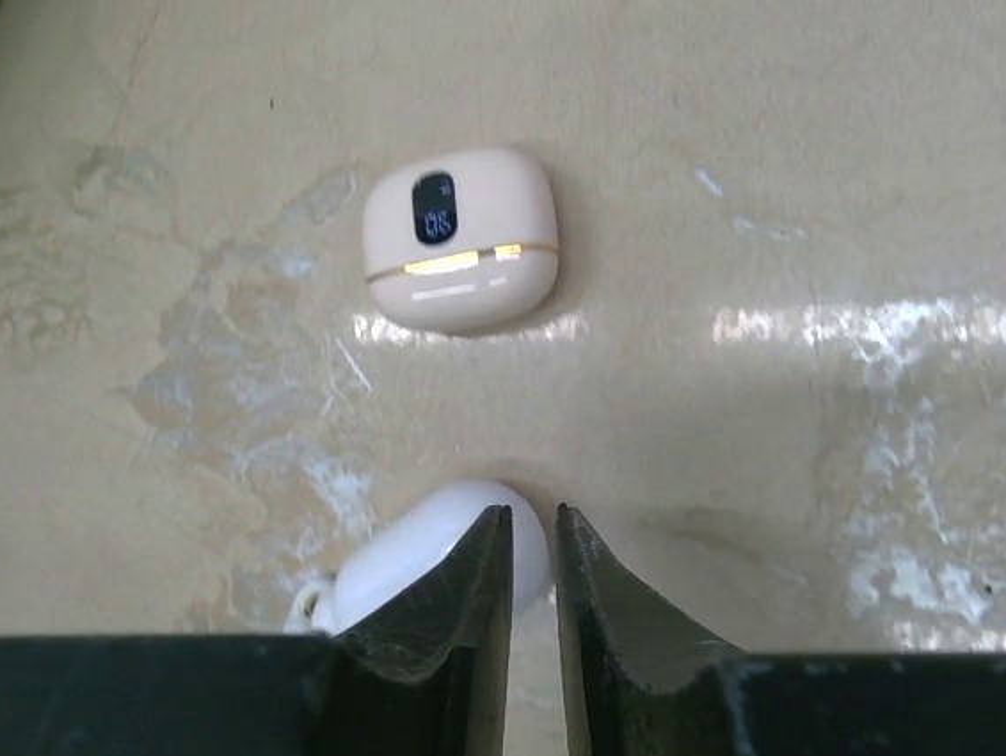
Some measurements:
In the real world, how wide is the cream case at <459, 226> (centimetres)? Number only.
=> 5.1
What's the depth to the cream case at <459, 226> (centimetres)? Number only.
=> 17.3
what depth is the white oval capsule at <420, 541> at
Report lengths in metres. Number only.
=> 0.183
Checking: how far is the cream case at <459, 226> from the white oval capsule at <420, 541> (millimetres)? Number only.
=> 81
